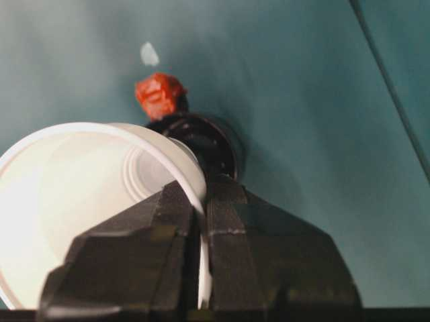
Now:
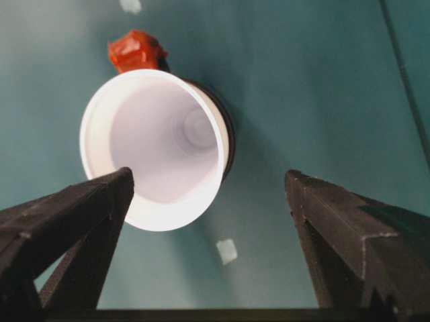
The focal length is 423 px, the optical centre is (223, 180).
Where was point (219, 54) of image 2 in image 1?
[228, 91]
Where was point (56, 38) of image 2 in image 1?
[90, 88]
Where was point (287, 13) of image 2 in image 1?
[285, 52]
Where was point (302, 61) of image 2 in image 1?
[302, 92]
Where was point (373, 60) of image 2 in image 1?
[365, 86]
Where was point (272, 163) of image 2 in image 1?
[282, 183]
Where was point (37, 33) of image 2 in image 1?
[76, 85]
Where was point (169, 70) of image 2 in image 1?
[188, 106]
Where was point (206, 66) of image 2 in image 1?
[218, 103]
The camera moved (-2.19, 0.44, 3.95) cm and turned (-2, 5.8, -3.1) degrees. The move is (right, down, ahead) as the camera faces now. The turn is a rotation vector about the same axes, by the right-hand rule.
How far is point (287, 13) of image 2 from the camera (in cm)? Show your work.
Same point in image 1: (285, 52)
Lens distortion: small
With the camera's turn undone = (285, 52) rotated by (2, -5.8, 3.1) degrees = (249, 40)
Parallax in x = 249 - 287 = -38 px
Pixels from centre = 249 - 223 = 26 px
Depth = (focal length * move right - pixels from centre * move ahead) / parallax = (423 * (-2.19) - 26 * 3.95) / (-38) = (-926.37 - 102.7) / (-38) = -1029.07 / (-38) = 27.1 cm
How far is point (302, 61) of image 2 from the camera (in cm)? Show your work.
Same point in image 1: (302, 92)
Lens distortion: small
With the camera's turn undone = (302, 92) rotated by (2, -5.8, 3.1) degrees = (264, 81)
Parallax in x = 264 - 302 = -38 px
Pixels from centre = 264 - 223 = 41 px
Depth = (focal length * move right - pixels from centre * move ahead) / parallax = (423 * (-2.19) - 41 * 3.95) / (-38) = (-926.37 - 161.95) / (-38) = -1088.32 / (-38) = 28.6 cm
